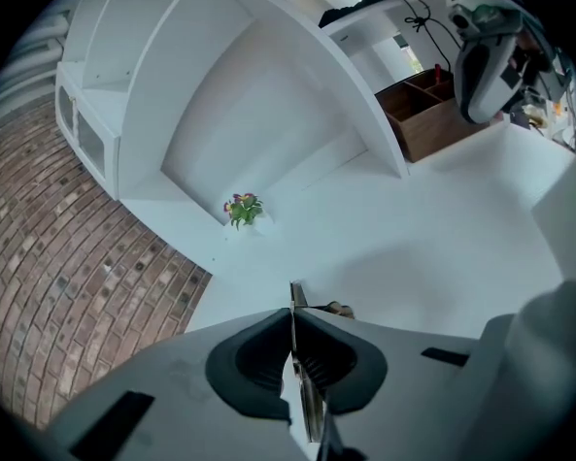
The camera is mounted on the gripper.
State how much farther from the camera point (270, 131) is than the small flower pot seen at (242, 209).
[A] 0.073 m [B] 0.051 m
[A] 0.073 m
distance from point (257, 267) to point (375, 195)?
[A] 0.184 m [B] 0.301 m
[B] 0.301 m
Point (257, 267) and point (375, 195): which of them is farther from the lens?
[A] point (375, 195) [B] point (257, 267)
[B] point (257, 267)
Depth-wise, point (337, 231) or point (360, 230): which comes first?
[A] point (360, 230) [B] point (337, 231)
[A] point (360, 230)
Which is farther out, point (341, 228) or point (271, 201)?
[A] point (271, 201) [B] point (341, 228)
[A] point (271, 201)
What's the length of the vector from point (337, 231) to the small flower pot seen at (242, 209)?
[A] 0.411 m [B] 0.260 m
[B] 0.260 m
